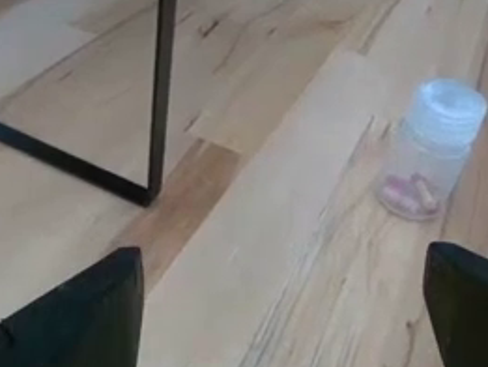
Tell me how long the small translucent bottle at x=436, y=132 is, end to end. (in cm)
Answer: 6.8
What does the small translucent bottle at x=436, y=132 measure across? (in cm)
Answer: 3.4
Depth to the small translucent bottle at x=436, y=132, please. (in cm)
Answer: 26.4
